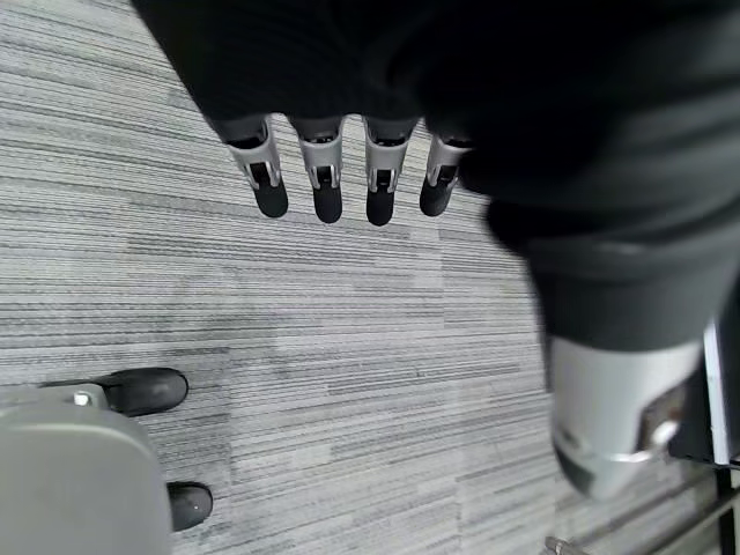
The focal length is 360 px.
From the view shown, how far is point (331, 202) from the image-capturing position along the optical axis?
0.18 meters

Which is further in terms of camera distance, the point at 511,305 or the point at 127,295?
the point at 511,305

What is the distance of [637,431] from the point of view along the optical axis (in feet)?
0.27

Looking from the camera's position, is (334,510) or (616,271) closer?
(616,271)

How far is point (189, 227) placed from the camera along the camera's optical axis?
1.917 feet

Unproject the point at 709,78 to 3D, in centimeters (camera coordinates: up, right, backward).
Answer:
(2.3, 3.5, -3.8)

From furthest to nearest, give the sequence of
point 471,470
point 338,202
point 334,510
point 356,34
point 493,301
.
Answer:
point 493,301
point 471,470
point 334,510
point 338,202
point 356,34

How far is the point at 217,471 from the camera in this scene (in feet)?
1.87

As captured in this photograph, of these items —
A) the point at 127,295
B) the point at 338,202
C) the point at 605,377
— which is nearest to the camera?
the point at 605,377

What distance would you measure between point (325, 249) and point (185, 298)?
25.7 centimetres

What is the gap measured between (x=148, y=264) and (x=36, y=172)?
0.597 ft

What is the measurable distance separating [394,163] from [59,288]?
575mm

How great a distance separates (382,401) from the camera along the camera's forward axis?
725 millimetres

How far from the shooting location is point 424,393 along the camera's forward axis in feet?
2.56

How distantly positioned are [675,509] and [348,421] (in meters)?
1.37

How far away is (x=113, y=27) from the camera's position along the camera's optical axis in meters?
0.56

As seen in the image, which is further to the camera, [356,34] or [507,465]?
[507,465]

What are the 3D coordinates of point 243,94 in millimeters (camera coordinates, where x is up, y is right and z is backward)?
(42, -27, -74)

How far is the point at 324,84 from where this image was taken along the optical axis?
0.07 metres

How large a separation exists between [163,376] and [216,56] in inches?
22.40

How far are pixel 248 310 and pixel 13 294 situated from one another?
29.7 cm

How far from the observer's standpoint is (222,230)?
1.998 ft

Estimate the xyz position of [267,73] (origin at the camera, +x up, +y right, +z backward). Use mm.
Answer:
(42, -20, -67)
